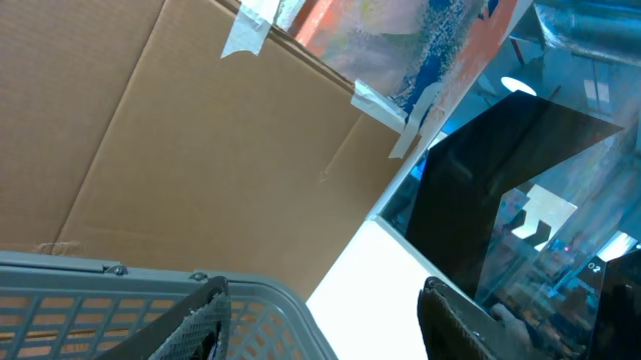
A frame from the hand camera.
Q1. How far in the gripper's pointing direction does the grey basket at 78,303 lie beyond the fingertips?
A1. 0.176 m

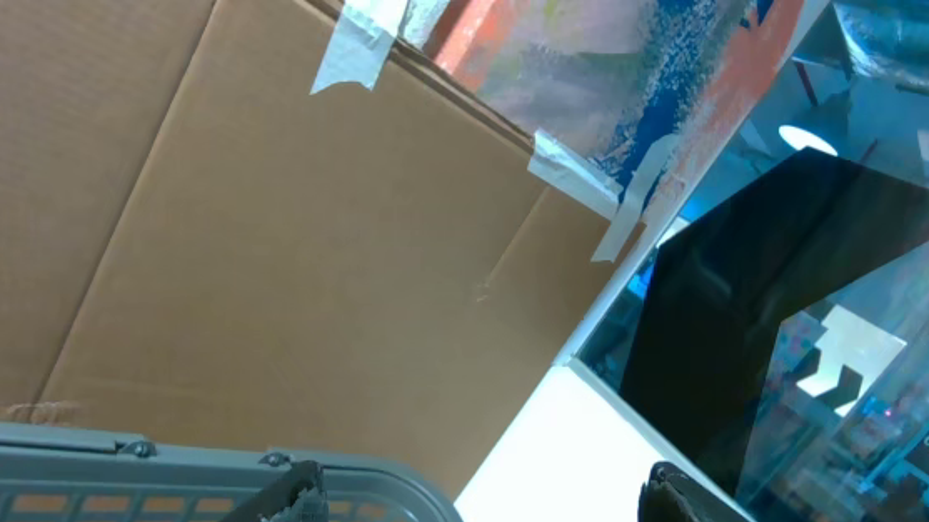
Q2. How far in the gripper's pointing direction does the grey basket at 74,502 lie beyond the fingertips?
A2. 0.176 m

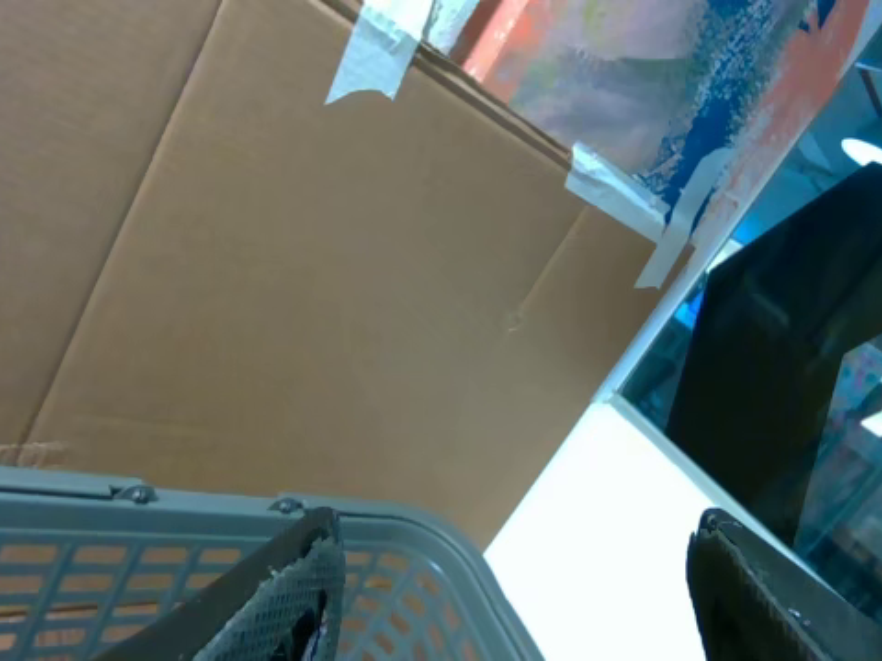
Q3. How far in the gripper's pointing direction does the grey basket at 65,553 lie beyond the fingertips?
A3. 0.187 m

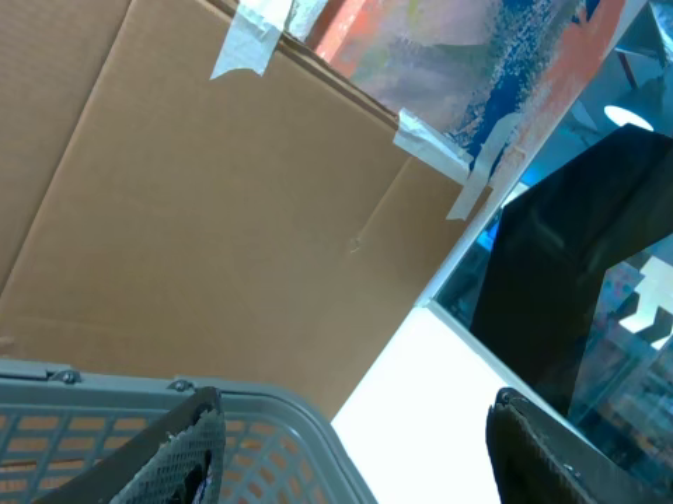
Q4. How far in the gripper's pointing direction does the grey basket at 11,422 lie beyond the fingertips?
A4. 0.187 m

